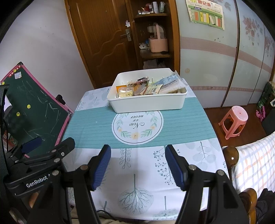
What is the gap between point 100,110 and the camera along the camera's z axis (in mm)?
496

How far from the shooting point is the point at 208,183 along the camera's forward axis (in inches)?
2.44

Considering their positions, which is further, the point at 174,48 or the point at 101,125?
the point at 174,48

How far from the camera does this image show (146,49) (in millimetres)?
1079

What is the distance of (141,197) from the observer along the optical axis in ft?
0.750

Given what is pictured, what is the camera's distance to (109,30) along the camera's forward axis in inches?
40.25

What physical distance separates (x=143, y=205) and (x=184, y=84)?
439mm

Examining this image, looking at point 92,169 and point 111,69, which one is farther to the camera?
point 111,69

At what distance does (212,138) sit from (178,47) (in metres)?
0.778

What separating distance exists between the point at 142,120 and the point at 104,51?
1420mm

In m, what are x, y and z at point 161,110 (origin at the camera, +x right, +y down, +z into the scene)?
(0.097, -0.032, 0.427)

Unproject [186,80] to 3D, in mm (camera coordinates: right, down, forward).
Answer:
(504, -396, 951)

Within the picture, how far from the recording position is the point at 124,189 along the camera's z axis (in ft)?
0.823

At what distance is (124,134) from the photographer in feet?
1.246

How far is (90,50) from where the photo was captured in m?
1.225

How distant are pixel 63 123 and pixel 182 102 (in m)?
0.815

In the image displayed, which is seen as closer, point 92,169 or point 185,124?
point 92,169

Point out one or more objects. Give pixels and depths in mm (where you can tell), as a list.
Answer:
- wooden post (230, 155)
- packets (149, 88): 437 mm
- pink stool (234, 120)
